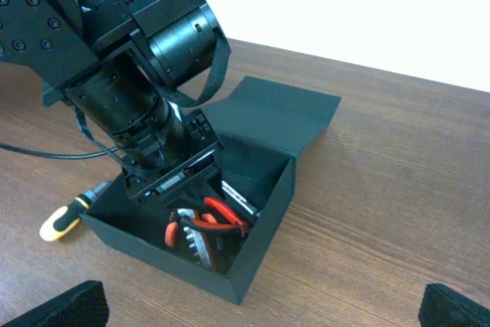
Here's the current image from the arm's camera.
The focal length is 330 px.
Does the yellow-handled screwdriver at (62, 223) lie closer than 70 centimetres to the tips of the claw? Reply YES or NO.
YES
